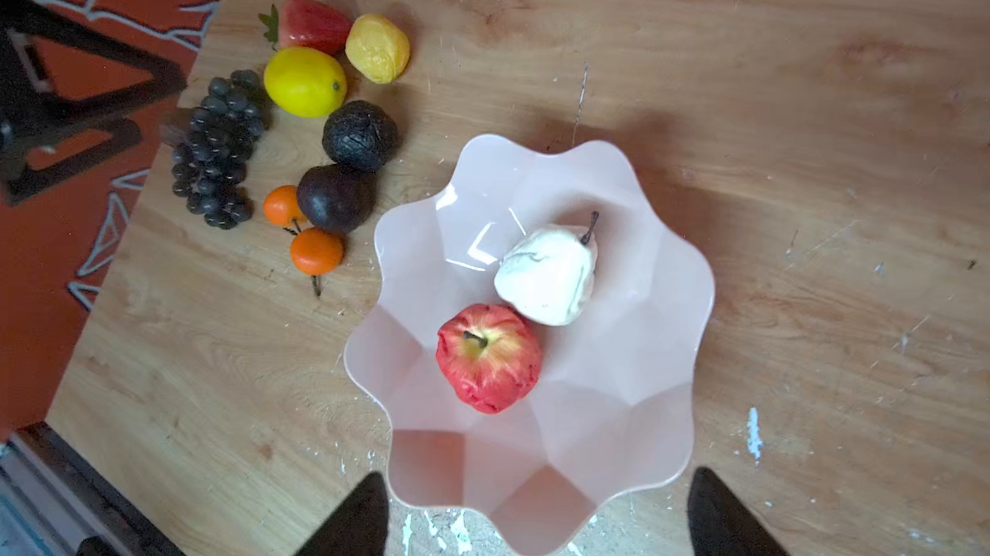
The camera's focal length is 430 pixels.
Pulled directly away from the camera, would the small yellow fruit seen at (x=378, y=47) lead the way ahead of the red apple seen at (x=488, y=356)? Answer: Yes
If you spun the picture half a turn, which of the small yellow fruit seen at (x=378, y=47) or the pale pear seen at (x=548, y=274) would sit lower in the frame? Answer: The small yellow fruit
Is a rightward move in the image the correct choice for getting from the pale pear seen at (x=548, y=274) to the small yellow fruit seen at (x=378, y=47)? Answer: No
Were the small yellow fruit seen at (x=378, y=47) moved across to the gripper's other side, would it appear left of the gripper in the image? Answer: No
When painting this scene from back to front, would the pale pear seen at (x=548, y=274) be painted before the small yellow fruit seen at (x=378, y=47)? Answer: No
